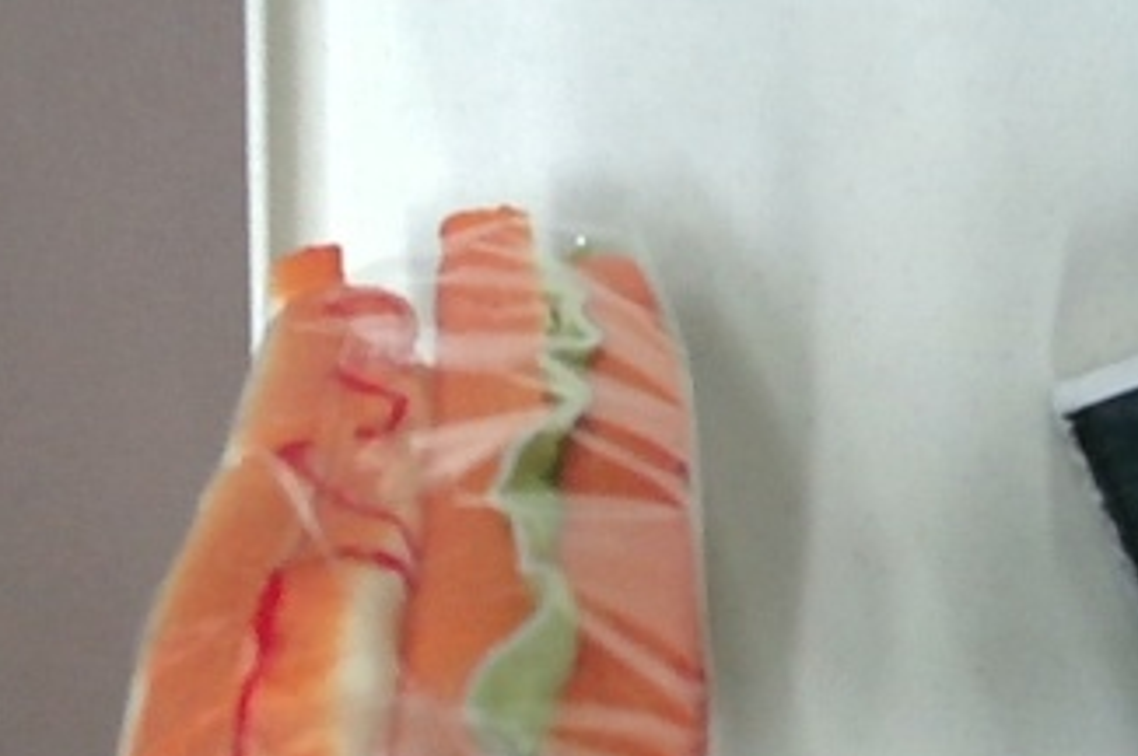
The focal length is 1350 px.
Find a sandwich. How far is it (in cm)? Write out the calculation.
Position in the image: (421, 628)
Edge pixels: (127, 711), (704, 753)
Apparent size = sqrt((704 - 127)^2 + (753 - 711)^2) = 579 px
Actual size ≈ 4.7 cm
Distance from the camera = focal length * actual size / apparent size = 1350 * 4.7 / 579 = 11.0 cm
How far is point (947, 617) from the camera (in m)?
0.233
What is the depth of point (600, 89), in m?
0.224
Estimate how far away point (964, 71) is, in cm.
21.5
